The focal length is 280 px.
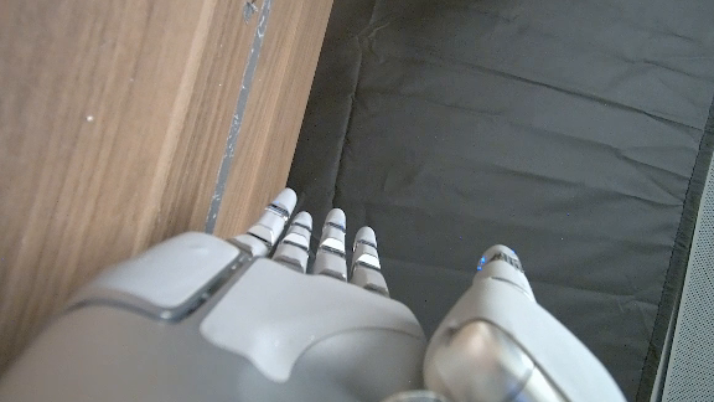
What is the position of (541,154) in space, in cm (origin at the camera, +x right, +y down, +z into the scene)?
(37.8, -8.7, 56.2)

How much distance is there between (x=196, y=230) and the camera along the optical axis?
0.749 feet

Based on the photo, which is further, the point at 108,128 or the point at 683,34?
the point at 683,34

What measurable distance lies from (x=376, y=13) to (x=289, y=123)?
30.4 centimetres

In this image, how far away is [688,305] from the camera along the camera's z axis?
3.015ft

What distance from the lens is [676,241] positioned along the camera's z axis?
1.923 ft

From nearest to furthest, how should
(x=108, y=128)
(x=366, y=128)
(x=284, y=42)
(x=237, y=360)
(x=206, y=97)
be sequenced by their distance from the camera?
(x=237, y=360), (x=108, y=128), (x=206, y=97), (x=284, y=42), (x=366, y=128)

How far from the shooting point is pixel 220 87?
0.700 ft

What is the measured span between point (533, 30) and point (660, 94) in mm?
305

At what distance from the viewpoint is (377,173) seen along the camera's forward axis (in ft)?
1.77

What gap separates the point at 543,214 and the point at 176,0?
2.109 feet

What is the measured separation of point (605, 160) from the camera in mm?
574

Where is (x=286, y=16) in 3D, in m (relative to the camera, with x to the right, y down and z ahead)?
(-0.078, -0.190, 0.316)

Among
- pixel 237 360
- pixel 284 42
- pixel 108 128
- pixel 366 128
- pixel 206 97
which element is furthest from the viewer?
pixel 366 128

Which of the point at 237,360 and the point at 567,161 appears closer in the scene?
the point at 237,360

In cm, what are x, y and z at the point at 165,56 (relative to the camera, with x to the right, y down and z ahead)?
(-10.3, -7.2, 15.3)

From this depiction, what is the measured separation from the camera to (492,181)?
1.814 ft

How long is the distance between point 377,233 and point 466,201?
7.44 inches

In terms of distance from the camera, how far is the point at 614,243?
1.881 ft

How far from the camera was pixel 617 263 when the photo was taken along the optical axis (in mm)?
573

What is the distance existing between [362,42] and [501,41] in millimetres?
283

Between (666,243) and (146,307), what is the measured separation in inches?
35.04

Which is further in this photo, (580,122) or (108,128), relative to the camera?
(580,122)
